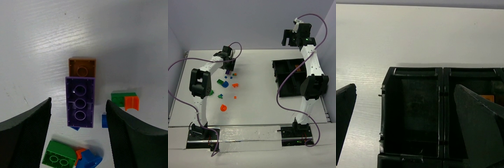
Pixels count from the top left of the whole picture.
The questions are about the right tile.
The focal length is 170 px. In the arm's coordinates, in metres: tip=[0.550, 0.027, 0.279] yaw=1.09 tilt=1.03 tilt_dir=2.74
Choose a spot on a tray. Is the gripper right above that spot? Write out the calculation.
Tray: pixel (411, 115)
Going straight down, the gripper lands at: (425, 90)
Offset right in the image ≈ -0.033 m
Offset up in the image ≈ -0.057 m
Image right, in the arm's axes = (cos(yaw), sin(yaw)) = (cos(1.09), sin(1.09)) = (0.462, 0.887)
Image up, in the arm's axes = (-sin(yaw), cos(yaw)) = (-0.887, 0.462)
Move = offset right × image right + offset up × image up = -0.033 × (0.462, 0.887) + (-0.057) × (-0.887, 0.462) = (0.035, -0.056) m
Target = tip + move = (0.550, 0.027) + (0.035, -0.056) = (0.585, -0.029) m
Distance to move = √(0.035² + (-0.056)²) = 0.066 m
Lined up (within 0.02 m)? 0.066 ≥ 0.02, so no
